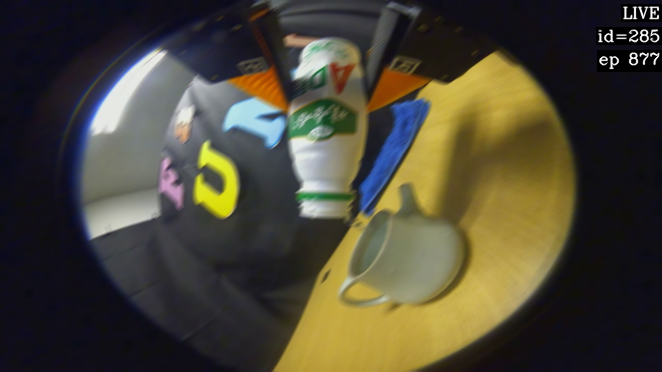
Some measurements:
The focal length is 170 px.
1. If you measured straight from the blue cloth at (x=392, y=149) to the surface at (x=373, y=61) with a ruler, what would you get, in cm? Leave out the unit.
32.8
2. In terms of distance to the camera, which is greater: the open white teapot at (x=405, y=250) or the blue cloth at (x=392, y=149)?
blue cloth
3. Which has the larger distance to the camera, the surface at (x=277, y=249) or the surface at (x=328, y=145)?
surface at (x=277, y=249)
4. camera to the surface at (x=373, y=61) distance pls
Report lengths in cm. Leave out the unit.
7.6
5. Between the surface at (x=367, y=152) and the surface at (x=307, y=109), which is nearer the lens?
surface at (x=307, y=109)
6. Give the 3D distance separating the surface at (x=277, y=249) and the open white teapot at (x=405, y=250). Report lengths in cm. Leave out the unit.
61.2
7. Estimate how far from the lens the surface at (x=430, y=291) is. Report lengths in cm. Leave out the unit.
6.3
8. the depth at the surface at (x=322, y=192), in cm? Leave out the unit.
9.8
